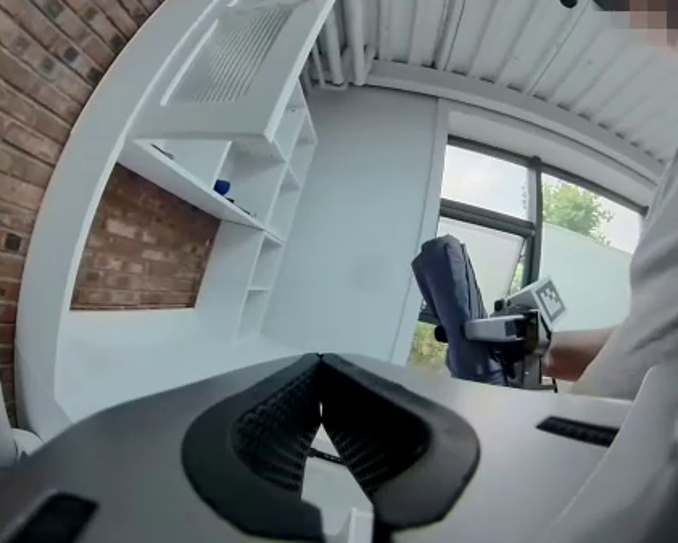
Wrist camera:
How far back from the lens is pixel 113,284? 60.8 centimeters from the camera.
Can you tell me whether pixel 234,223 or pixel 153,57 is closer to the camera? Pixel 153,57 is the nearer one.
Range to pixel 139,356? Maybe 60.3 centimeters.
